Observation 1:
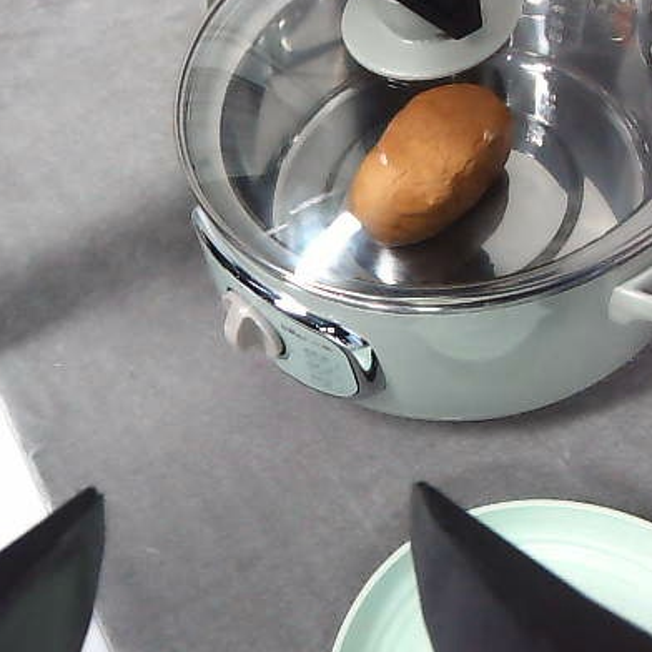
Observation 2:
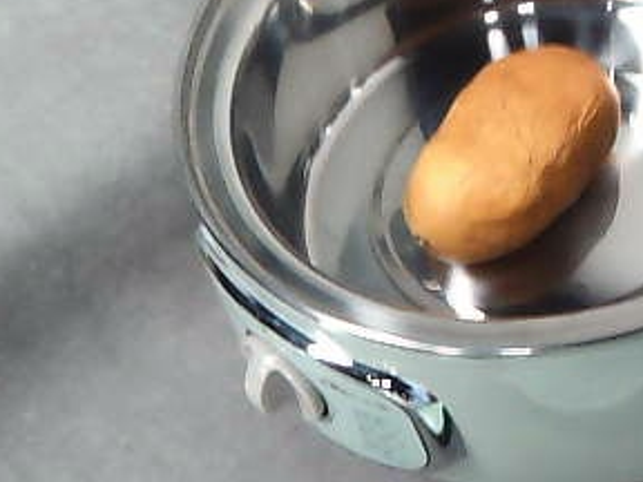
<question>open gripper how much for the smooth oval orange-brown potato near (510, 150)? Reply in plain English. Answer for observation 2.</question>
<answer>Maybe 2.2 in.</answer>
